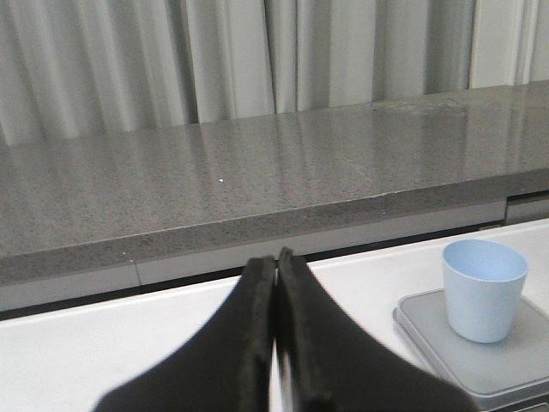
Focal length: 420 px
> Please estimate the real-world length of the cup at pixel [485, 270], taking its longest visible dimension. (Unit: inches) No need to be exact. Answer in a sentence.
The span of the cup at pixel [485, 270] along its longest direction is 4 inches.
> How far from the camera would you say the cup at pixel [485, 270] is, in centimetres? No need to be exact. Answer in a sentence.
The cup at pixel [485, 270] appears at a camera distance of 44 centimetres.
